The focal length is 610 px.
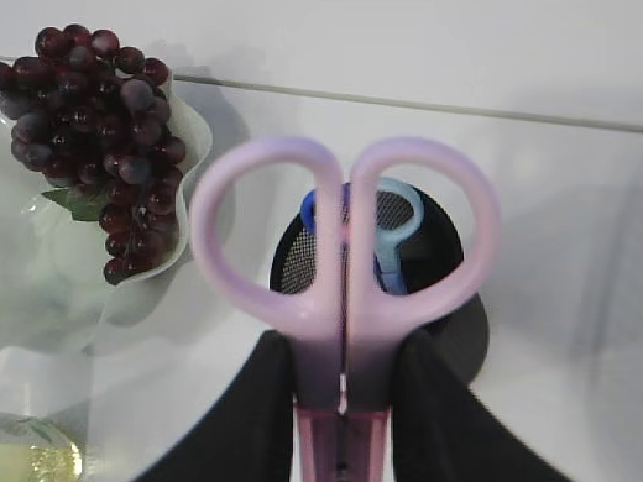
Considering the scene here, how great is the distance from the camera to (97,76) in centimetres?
39.6

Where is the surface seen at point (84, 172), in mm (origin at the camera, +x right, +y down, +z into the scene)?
(-157, -46, 411)

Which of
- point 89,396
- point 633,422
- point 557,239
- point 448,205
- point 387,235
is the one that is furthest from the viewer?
point 89,396

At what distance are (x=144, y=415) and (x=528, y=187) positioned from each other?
26.6 centimetres

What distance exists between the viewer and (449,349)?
10.26 inches

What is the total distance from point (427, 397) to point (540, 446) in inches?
9.25

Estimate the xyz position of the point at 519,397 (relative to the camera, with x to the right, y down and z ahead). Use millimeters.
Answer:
(99, 78, 304)

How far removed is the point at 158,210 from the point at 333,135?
0.405ft

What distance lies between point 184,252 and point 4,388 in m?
0.153

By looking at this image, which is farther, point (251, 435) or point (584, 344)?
point (584, 344)

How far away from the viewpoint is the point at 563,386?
29.9cm

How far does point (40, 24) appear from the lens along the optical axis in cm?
58.3

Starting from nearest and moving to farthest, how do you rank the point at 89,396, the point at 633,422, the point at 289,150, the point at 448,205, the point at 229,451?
the point at 229,451 < the point at 289,150 < the point at 633,422 < the point at 448,205 < the point at 89,396

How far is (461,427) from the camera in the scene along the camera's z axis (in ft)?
0.271

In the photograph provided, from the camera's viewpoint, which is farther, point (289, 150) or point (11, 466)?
point (11, 466)

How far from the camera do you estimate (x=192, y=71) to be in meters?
0.483

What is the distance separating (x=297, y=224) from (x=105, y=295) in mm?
213

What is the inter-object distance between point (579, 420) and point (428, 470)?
0.789ft

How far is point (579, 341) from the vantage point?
303 mm

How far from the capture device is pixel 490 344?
1.049 feet

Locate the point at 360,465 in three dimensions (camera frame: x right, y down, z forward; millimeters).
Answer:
(8, 48, 132)

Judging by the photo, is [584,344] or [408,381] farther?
[584,344]

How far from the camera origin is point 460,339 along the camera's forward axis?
275mm
